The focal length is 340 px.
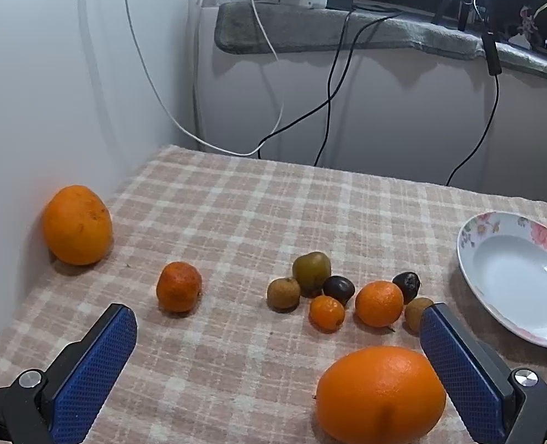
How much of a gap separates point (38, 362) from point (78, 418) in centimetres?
19.5

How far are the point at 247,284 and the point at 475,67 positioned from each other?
481 mm

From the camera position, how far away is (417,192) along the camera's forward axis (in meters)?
0.399

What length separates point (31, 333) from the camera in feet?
0.713

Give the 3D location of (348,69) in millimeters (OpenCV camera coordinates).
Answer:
(118, -241, 488)

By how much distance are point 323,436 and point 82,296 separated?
0.719 ft

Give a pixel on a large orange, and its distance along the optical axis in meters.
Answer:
(380,396), 0.148 meters

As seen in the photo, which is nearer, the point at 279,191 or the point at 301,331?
the point at 301,331

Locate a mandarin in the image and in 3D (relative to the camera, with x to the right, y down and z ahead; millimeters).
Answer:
[179,287], at (-69, 48, 239)

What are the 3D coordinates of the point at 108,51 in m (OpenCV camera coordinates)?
(-0.183, -0.185, 0.308)

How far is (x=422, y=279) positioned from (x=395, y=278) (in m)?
0.037

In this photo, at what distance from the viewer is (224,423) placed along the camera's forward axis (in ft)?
0.608

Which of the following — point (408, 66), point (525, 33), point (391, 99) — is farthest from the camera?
point (525, 33)

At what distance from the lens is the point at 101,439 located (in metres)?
0.164

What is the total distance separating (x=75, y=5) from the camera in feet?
0.768

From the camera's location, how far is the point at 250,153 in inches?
23.80

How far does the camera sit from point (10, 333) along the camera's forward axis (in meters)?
0.213

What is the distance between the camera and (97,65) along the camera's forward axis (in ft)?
0.974

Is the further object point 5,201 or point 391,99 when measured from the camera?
point 391,99
